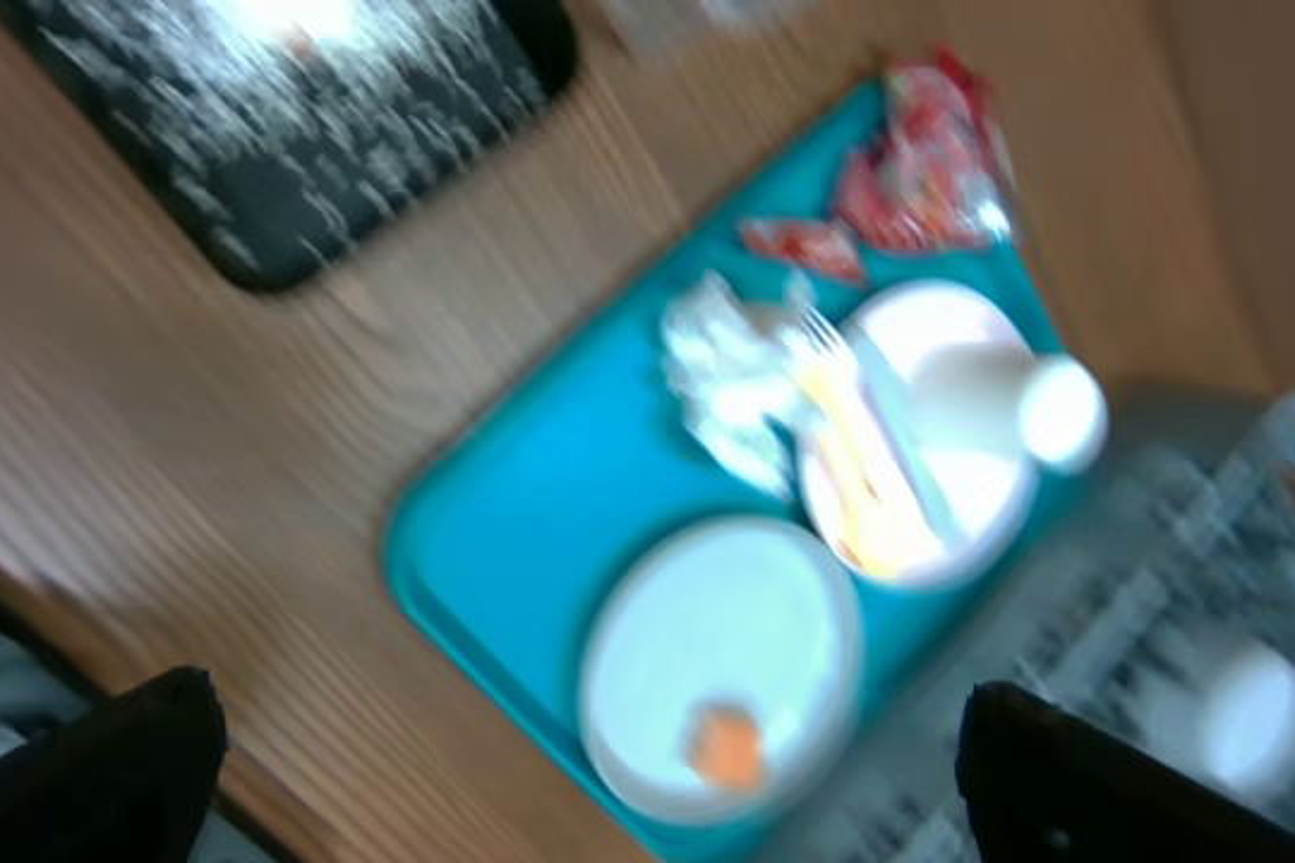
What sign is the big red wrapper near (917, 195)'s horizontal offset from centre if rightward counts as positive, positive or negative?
positive
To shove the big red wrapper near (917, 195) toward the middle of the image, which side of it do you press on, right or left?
right
